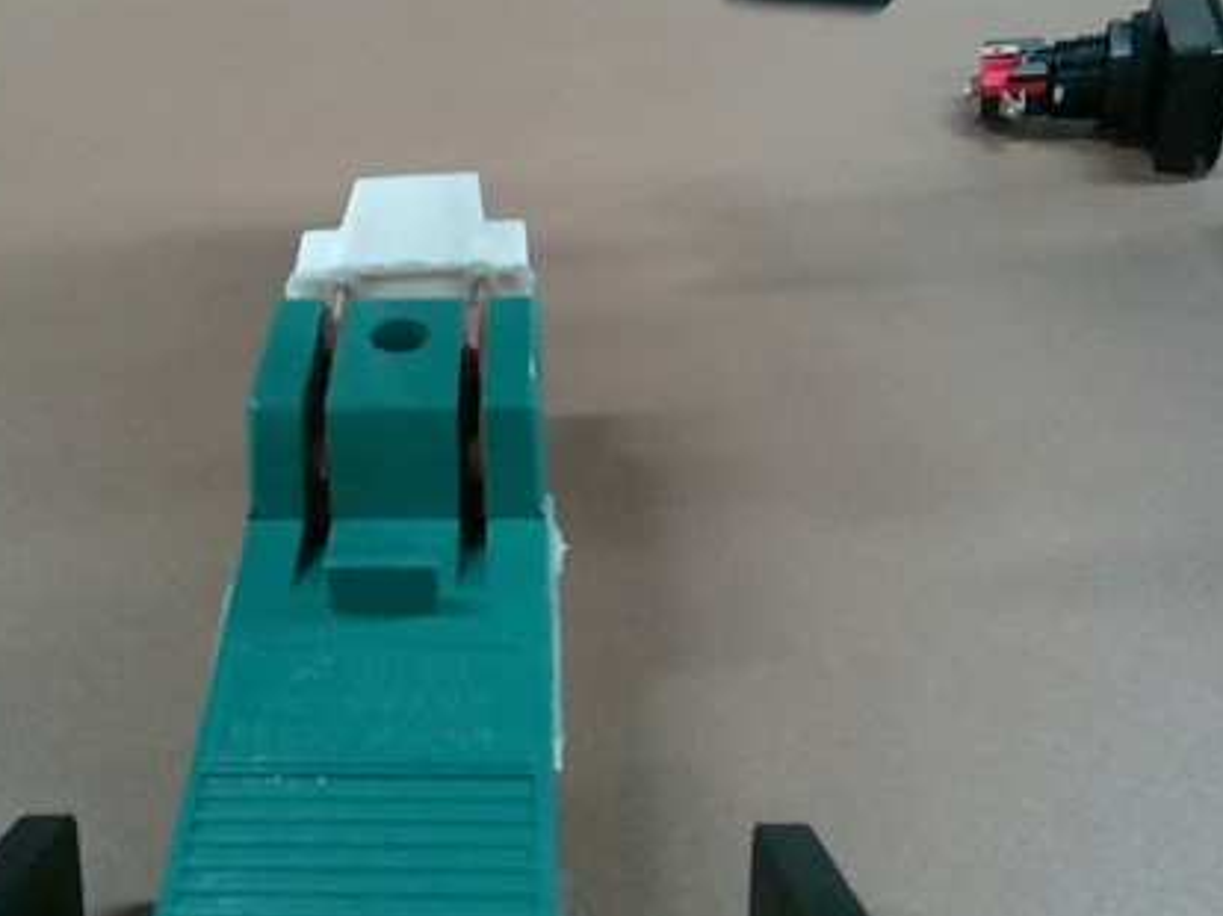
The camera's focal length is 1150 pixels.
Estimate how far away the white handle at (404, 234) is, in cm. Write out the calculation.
Physical span: about 3.7 cm
Edge pixels: (304, 236), (523, 233)
Span in the image = sqrt((523 - 304)^2 + (236 - 233)^2) = 219 px
Depth = focal length * physical span / span in the image = 1150 * 3.7 / 219 = 19.4 cm
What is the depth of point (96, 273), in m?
0.28
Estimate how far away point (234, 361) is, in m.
0.25
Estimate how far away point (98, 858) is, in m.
0.16
